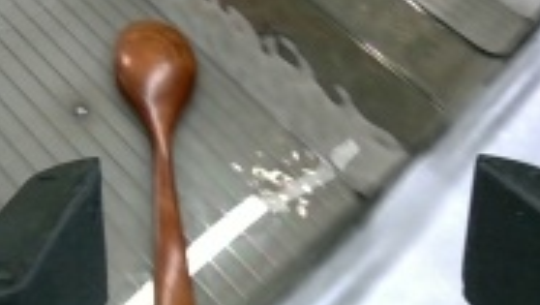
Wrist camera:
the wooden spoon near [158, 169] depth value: 11 in
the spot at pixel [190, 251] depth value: 11 in
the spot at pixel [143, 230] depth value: 11 in
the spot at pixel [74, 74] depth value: 12 in
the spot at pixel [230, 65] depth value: 13 in
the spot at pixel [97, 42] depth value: 13 in
